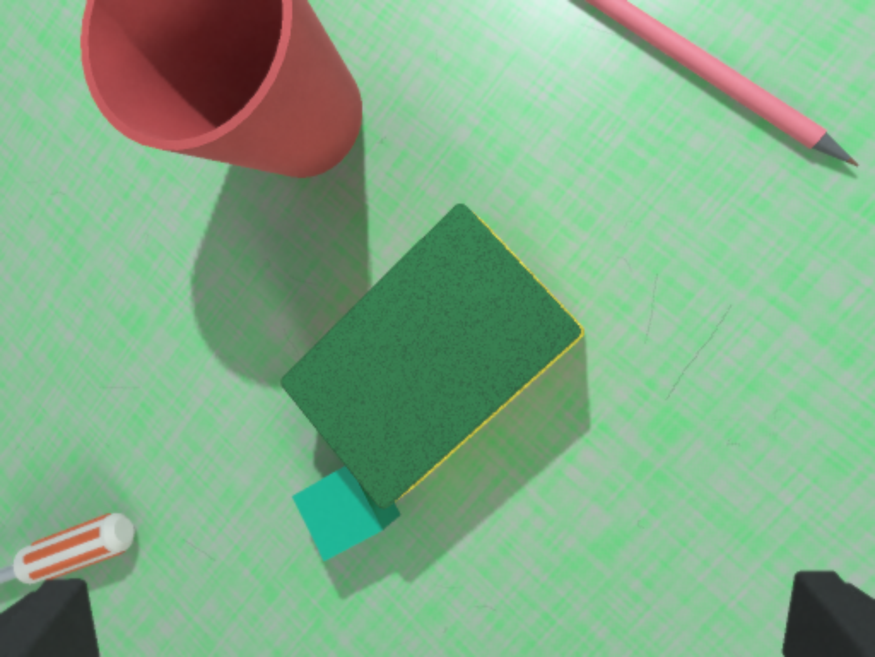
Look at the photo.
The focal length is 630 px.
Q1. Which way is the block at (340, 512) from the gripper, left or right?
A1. left

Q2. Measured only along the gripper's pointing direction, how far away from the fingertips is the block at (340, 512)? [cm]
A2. around 12.7cm

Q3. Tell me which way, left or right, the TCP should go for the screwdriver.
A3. left

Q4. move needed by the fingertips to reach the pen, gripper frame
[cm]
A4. right: 9.9cm / up: 9.5cm / forward: 14.9cm

